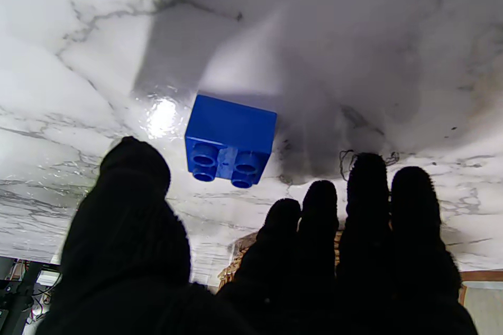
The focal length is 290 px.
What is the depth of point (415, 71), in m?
0.092
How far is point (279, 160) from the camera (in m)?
0.152
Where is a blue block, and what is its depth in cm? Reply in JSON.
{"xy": [230, 128], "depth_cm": 10.7}
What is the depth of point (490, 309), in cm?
56.4
